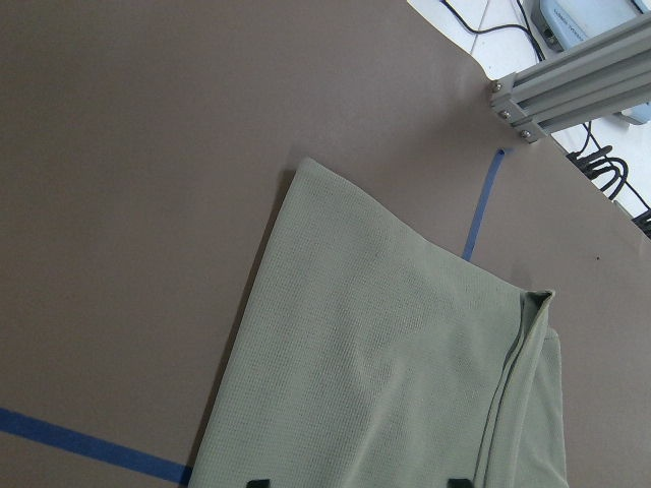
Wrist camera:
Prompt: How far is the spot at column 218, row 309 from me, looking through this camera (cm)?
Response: About 29.3 centimetres

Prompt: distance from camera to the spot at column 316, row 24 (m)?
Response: About 0.357 metres

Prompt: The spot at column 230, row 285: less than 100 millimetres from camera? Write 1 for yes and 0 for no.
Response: 0

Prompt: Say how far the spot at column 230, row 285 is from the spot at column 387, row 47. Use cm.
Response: About 23.8 centimetres

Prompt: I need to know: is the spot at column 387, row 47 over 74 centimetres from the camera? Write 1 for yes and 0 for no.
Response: 0

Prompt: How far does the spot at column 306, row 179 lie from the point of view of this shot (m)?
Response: About 0.336 metres

